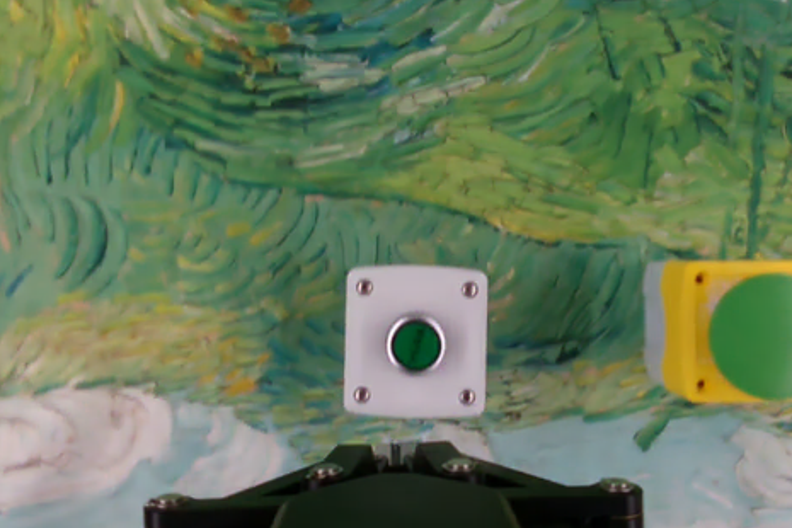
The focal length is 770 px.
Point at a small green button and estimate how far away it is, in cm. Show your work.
Position in the image: (416, 336)
Opposite edges: (390, 344), (441, 344)
Apparent size = 441 - 390 = 51 px
Physical size ≈ 2.5 cm
Depth = focal length * physical size / apparent size = 770 * 2.5 / 51 = 37.7 cm
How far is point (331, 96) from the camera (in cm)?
45.2
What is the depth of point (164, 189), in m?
0.452
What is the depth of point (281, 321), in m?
0.451
